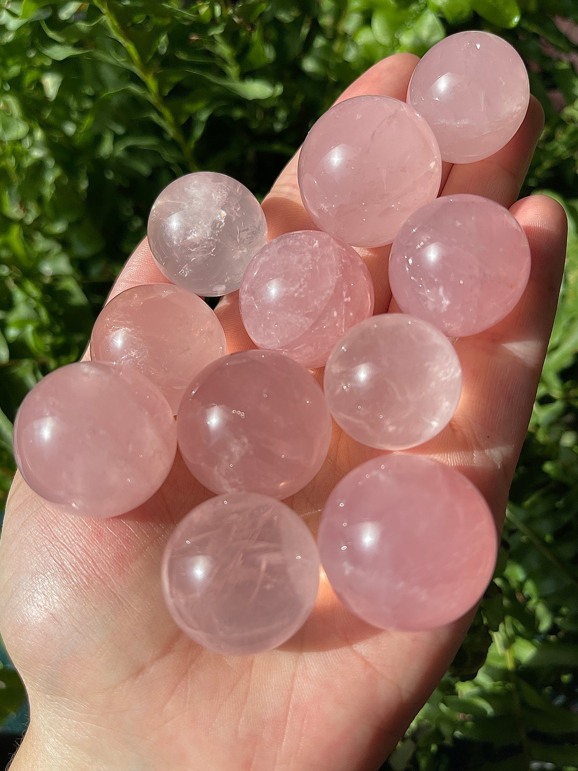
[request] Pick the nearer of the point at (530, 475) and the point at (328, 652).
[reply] That's the point at (328, 652).
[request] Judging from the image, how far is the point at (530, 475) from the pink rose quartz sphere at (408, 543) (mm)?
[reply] About 82 mm.
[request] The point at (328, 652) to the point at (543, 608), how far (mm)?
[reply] Straight line: 76 mm.
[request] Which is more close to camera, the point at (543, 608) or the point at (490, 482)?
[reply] The point at (490, 482).
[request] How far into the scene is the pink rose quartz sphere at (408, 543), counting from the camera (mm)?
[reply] Its depth is about 174 mm.
